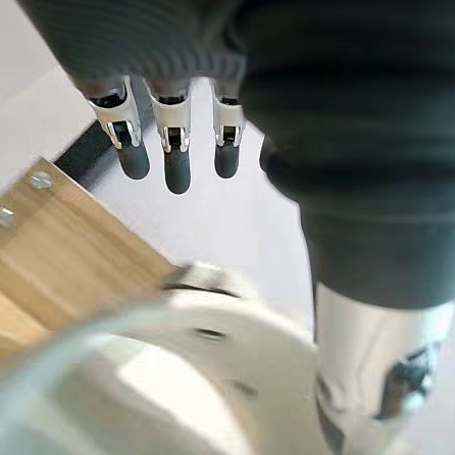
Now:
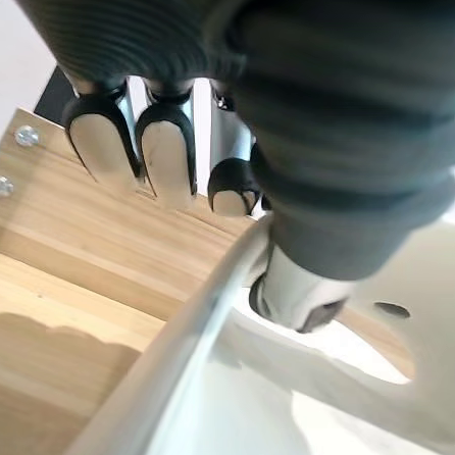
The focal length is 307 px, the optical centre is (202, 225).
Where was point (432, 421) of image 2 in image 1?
out of view
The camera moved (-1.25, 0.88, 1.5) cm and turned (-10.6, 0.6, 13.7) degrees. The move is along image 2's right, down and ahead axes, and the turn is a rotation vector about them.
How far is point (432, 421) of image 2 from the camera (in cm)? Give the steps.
Match in image 1: out of view, so can't triangulate
Depth by eye ≈ 16.1 cm
